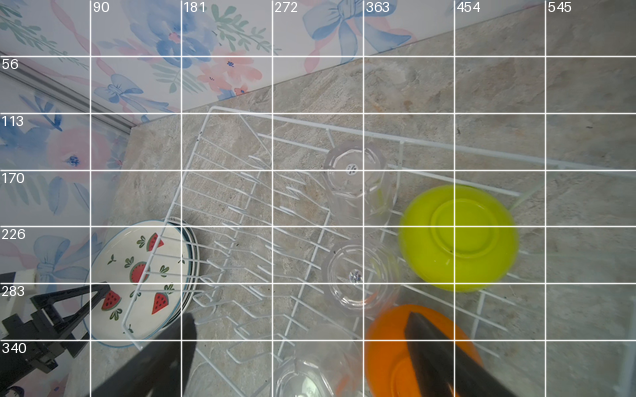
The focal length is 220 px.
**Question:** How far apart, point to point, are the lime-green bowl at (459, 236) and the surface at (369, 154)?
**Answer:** about 111 mm

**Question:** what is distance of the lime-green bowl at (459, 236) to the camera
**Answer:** about 206 mm

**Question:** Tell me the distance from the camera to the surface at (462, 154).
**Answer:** about 294 mm

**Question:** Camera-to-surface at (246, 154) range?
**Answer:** about 452 mm

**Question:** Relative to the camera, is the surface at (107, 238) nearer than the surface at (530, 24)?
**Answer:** no

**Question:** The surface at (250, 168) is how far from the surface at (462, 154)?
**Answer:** about 347 mm

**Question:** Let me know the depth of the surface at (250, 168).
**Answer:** about 441 mm

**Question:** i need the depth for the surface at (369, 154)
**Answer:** about 233 mm

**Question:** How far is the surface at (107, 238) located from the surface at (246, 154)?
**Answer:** about 448 mm

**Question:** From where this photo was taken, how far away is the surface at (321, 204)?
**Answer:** about 359 mm

